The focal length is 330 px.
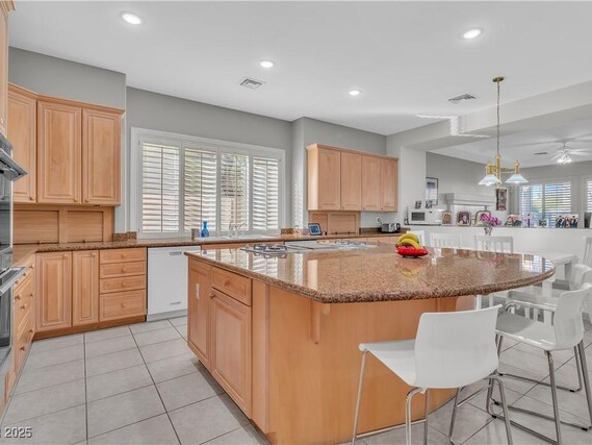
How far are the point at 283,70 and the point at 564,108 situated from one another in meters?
3.43

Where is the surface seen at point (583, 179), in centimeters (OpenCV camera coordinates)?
(760, -113, 855)

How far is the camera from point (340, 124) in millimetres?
5741

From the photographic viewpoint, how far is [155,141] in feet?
14.1

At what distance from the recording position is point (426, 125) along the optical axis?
5652 mm

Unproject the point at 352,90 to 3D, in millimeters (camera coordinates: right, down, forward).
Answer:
(717, -1674, 4191)

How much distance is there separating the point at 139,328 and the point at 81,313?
1.81ft

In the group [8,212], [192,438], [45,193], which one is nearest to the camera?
[192,438]

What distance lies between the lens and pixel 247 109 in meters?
4.96

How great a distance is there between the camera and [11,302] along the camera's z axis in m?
1.93

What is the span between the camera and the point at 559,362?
2.56 meters

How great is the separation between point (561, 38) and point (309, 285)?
11.0ft

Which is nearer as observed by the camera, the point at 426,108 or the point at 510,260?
the point at 510,260

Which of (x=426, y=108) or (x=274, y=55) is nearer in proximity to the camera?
(x=274, y=55)

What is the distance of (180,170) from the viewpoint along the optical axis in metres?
4.48

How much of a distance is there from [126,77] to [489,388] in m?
4.46

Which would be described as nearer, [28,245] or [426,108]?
[28,245]

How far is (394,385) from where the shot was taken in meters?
1.77

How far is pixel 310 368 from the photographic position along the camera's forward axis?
1583 millimetres

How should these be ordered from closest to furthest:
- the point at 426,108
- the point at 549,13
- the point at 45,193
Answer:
the point at 549,13 < the point at 45,193 < the point at 426,108

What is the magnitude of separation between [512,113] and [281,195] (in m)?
3.50

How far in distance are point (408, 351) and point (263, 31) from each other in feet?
9.12

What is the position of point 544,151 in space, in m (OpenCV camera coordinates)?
(5.75, -1.63, 7.49)
